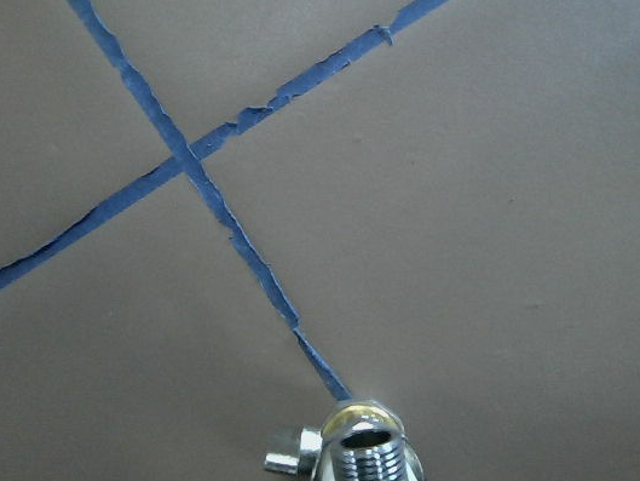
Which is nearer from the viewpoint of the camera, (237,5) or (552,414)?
(552,414)

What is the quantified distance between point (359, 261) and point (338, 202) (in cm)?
3.2

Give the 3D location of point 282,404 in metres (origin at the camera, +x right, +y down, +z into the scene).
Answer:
(-0.019, 0.082, 0.282)

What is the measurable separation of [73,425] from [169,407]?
0.158 feet

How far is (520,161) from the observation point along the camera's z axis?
0.969 ft

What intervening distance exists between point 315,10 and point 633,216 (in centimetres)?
20.3

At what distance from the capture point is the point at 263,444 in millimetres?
280

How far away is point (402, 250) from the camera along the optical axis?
290mm

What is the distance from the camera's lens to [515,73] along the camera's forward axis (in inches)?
11.82

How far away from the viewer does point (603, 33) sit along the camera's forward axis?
11.92 inches

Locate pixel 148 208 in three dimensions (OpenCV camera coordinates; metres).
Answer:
(-0.089, -0.016, 0.292)

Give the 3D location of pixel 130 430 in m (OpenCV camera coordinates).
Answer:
(-0.094, 0.094, 0.281)

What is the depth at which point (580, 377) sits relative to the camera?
0.932ft

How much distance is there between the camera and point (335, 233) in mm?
291

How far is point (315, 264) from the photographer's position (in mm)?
289

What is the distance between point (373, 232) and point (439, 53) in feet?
0.341

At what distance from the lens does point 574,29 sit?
30.3 cm

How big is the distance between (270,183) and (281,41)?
0.078 m

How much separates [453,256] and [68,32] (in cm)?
23.6
